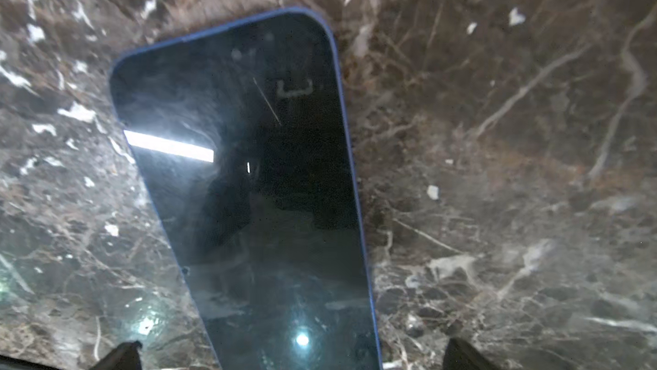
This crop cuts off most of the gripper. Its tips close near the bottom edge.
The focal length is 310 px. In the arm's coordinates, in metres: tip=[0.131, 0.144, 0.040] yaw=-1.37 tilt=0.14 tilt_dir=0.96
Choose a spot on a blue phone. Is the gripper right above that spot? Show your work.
Blue phone: pixel (248, 194)
Spot straight below the gripper: (296, 294)
Gap right in the image ~ -0.017 m
Gap up in the image ~ 0.039 m
Image right, in the arm's axes = (cos(yaw), sin(yaw)) = (cos(-1.37), sin(-1.37)) = (0.199, -0.980)
Image up, in the arm's axes = (-sin(yaw), cos(yaw)) = (0.980, 0.199)
Move = gap right * image right + gap up * image up = -0.017 * (0.199, -0.980) + 0.039 * (0.980, 0.199) = (0.035, 0.024) m
New position = tip + move = (0.131, 0.144) + (0.035, 0.024) = (0.166, 0.168) m
Length of the move = sqrt(0.035**2 + 0.024**2) = 0.042 m
Lined up (within 0.02 m)? 0.042 >= 0.02, so no
